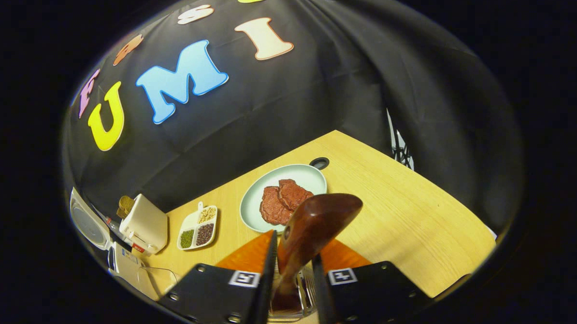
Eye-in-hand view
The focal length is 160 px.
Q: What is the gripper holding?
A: A dark reddish-brown wooden utensil
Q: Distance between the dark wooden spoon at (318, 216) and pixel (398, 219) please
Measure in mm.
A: 220
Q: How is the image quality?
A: The scene is fairly well lit and clear enough to make out, with strong fisheye distortion and black edges.
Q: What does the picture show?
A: A fisheye view from a gripper over a light wooden table with a plate of reddish-brown patties and a sectioned dish, in front of a black cloth with colourful letters.
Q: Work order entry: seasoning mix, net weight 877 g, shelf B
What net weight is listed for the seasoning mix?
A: The listed net weight is 877 g.
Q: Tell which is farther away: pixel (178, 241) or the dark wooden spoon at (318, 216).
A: pixel (178, 241)
